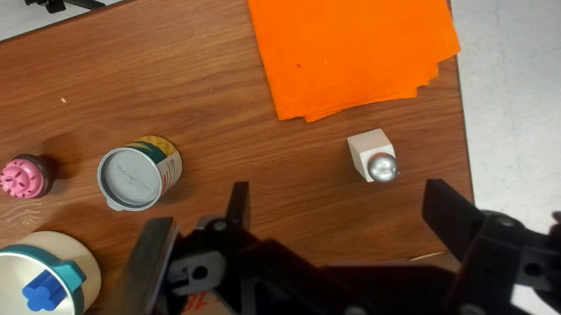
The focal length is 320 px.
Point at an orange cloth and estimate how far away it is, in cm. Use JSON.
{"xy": [351, 50], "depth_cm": 31.5}
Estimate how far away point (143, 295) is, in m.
0.080
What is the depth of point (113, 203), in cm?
32.2
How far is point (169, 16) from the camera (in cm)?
32.4
